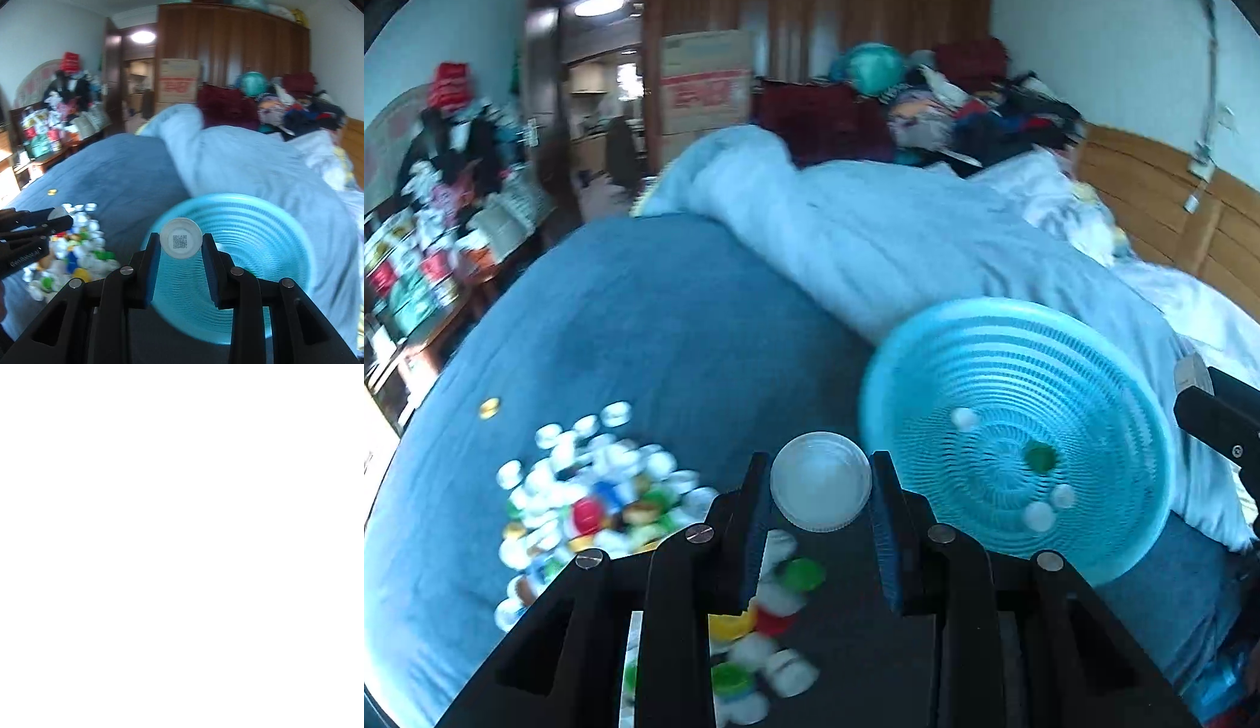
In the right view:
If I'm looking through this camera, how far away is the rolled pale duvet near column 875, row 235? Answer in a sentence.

In camera coordinates, the rolled pale duvet near column 875, row 235 has a depth of 71.0 cm.

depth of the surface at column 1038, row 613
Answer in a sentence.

The scene depth at the surface at column 1038, row 613 is 4.9 cm.

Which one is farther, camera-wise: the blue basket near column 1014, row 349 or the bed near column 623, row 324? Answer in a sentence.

Between the bed near column 623, row 324 and the blue basket near column 1014, row 349, the one that lies farther from the camera is the bed.

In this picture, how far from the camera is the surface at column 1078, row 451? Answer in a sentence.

The distance from the camera to the surface at column 1078, row 451 is 37.1 cm.

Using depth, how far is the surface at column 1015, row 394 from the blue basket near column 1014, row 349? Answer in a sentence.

Taking depth into account, the surface at column 1015, row 394 and the blue basket near column 1014, row 349 are 6.1 cm apart.

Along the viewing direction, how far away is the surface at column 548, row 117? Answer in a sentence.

The surface at column 548, row 117 sits 144.5 cm from the camera.

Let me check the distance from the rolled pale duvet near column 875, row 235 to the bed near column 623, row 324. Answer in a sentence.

As the crow flies, the rolled pale duvet near column 875, row 235 to the bed near column 623, row 324 is 51.0 cm.

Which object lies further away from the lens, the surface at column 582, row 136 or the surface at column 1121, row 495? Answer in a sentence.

Checking the surface at column 582, row 136 against the surface at column 1121, row 495, the farther from the camera turns out to be the surface at column 582, row 136.

